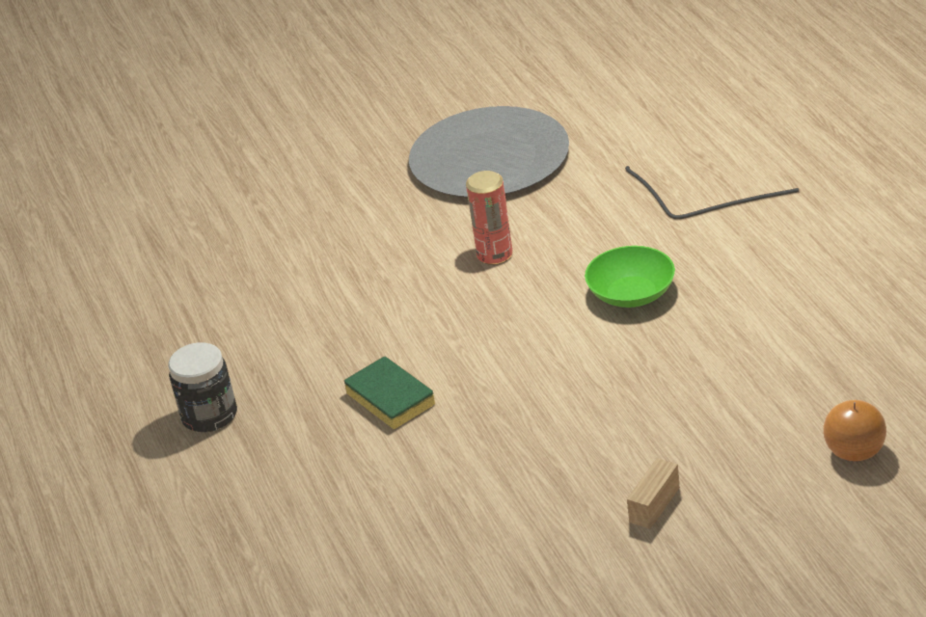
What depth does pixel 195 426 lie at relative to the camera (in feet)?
8.816

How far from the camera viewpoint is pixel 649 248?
111.69 inches

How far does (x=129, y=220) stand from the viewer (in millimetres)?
3125

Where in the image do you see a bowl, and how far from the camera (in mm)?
[630, 275], 2845 mm

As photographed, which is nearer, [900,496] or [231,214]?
[900,496]

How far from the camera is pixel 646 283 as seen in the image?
2826mm

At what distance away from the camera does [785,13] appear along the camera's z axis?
3368 mm

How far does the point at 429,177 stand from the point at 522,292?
32.4cm

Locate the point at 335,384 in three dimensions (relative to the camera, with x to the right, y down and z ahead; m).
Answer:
(-0.174, 0.103, 2.744)

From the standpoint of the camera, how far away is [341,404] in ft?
8.886

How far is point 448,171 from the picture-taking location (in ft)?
10.216

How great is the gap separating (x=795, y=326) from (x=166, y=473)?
86.2cm

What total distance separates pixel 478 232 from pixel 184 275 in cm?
45.3

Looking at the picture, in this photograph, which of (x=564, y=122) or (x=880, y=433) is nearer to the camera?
(x=880, y=433)

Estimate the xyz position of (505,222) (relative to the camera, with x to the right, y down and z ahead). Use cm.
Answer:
(6.1, -12.3, 287.9)

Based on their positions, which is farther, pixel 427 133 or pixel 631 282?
pixel 427 133

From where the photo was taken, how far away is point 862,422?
2.452 meters

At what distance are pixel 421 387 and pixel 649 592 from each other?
0.475m
